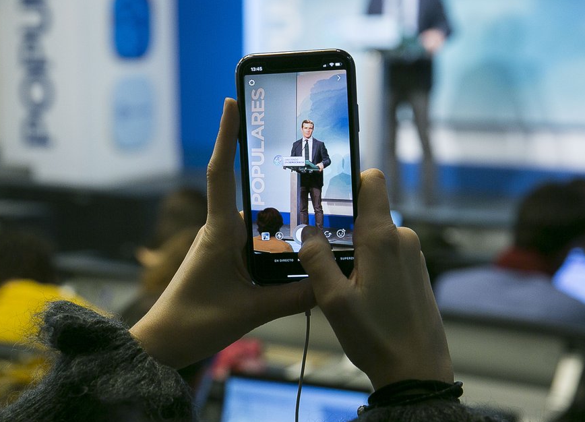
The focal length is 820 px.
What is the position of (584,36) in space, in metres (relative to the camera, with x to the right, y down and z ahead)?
(1.90, -1.14, 5.37)

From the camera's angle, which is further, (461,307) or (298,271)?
(461,307)

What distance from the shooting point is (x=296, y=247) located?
2.43 feet

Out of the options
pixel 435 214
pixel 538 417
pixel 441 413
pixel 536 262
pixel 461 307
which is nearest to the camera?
pixel 441 413

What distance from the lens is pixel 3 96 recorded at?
20.8 feet

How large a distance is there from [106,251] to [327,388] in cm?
469

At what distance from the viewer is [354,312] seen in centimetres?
65

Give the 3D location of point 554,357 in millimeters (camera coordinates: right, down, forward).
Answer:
(564, 315, 1799)

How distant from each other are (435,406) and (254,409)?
937mm

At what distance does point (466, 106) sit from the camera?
19.1 feet

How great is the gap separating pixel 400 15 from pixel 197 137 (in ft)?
7.45

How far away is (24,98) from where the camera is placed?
6.21 metres

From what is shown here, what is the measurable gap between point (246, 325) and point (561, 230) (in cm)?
198

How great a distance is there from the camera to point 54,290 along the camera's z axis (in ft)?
6.62

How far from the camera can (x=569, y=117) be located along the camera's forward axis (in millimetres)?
5482

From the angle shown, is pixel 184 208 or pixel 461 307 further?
pixel 184 208

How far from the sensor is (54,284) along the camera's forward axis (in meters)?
2.32

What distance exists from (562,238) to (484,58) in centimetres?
344

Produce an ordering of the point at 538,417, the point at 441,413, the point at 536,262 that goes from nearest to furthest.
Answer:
the point at 441,413 < the point at 538,417 < the point at 536,262

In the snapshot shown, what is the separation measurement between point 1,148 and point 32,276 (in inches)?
183

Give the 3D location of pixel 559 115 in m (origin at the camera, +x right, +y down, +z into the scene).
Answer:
(1.78, -0.64, 5.52)

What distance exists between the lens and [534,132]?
562cm

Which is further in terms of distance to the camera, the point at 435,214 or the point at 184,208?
the point at 435,214
